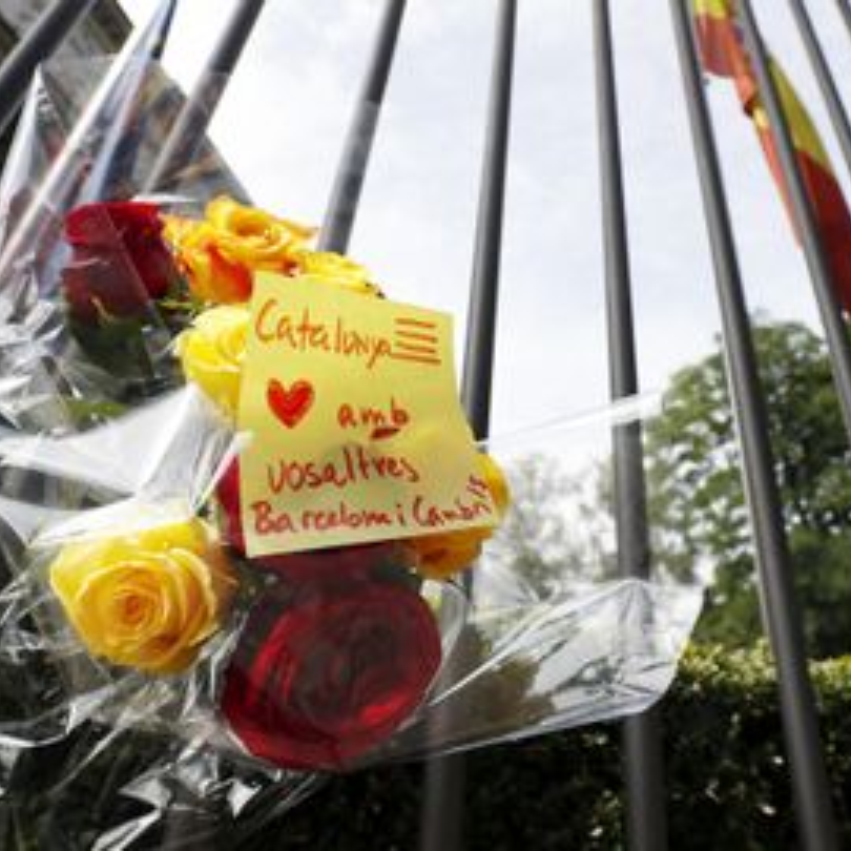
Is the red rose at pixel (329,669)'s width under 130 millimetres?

Yes.

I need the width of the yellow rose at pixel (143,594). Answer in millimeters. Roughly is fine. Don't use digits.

Fifty millimetres.

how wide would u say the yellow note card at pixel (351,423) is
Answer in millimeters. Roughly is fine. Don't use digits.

Seventy-four millimetres.

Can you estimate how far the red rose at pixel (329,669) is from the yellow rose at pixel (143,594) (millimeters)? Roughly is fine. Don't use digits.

Fifty-eight millimetres.

